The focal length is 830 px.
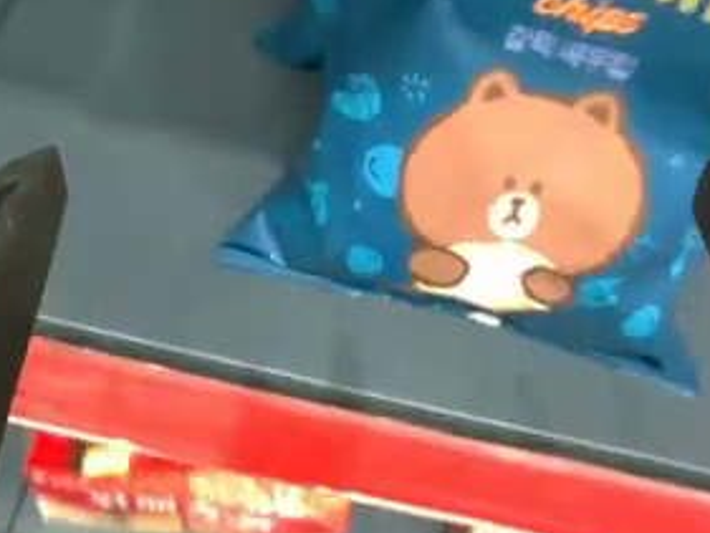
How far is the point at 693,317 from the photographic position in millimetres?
387

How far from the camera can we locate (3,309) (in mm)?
99

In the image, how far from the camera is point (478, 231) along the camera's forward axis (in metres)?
0.304

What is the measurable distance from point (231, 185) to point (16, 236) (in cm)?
27.7

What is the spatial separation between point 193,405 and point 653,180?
19.5cm

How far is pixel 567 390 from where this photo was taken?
357mm

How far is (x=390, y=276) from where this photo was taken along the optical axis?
32.5 centimetres

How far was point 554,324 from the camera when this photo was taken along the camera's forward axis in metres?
0.337

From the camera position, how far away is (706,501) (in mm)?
349

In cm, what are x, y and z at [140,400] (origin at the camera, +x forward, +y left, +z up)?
(33.5, 8.7, -5.4)

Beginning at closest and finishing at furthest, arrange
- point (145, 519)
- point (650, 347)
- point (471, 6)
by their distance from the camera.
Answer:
1. point (471, 6)
2. point (650, 347)
3. point (145, 519)

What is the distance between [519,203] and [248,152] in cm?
14.6

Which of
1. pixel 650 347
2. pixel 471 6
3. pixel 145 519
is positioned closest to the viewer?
pixel 471 6

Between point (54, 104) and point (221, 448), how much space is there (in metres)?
0.178

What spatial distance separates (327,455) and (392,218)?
0.106 meters

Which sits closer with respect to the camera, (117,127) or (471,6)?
(471,6)

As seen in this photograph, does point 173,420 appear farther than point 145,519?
No

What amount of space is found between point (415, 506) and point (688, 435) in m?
0.118

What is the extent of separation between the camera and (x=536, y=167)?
289mm

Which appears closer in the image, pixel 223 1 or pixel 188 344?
pixel 188 344

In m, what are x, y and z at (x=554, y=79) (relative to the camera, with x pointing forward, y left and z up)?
(0.276, -0.066, 0.063)

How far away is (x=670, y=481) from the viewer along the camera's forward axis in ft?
1.147

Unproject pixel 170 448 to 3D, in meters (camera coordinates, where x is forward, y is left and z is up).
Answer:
(0.349, 0.078, -0.075)
